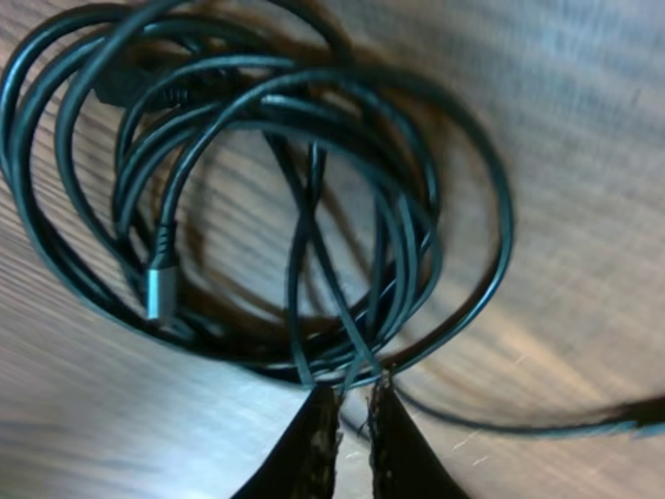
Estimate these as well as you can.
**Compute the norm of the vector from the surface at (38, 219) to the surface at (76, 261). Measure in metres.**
0.017 metres

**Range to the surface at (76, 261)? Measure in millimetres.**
154 millimetres

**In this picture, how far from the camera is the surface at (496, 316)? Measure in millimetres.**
163 millimetres

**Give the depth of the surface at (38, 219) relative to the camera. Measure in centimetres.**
14.5 centimetres

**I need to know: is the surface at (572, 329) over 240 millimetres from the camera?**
nope

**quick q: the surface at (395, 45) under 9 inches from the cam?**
yep

